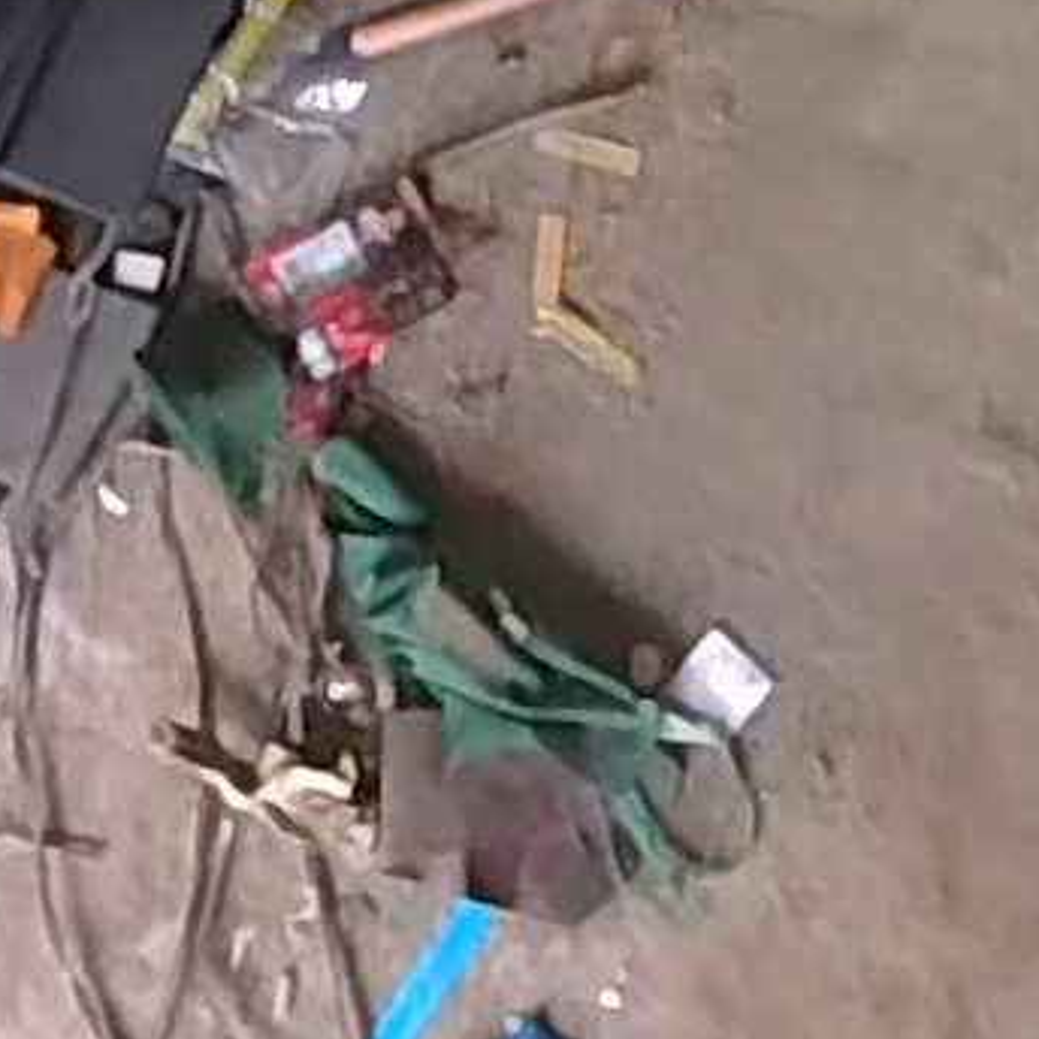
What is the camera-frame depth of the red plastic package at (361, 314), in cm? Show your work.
Opposite edges: (472, 240), (292, 421)
Real size across the view: about 13.7 cm
Apparent size = sqrt((472 - 292)^2 + (421 - 240)^2) = 255 px
Focal length: about 2200 px
Depth = focal length * real size / apparent size = 2200 * 13.7 / 255 = 118.2 cm
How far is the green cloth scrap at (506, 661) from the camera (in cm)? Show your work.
Opposite edges: (308, 469), (756, 831)
Real size across the view: about 29.5 cm
Apparent size = sqrt((756 - 308)^2 + (831 - 469)^2) = 576 px
Depth = focal length * real size / apparent size = 2200 * 29.5 / 576 = 112.7 cm
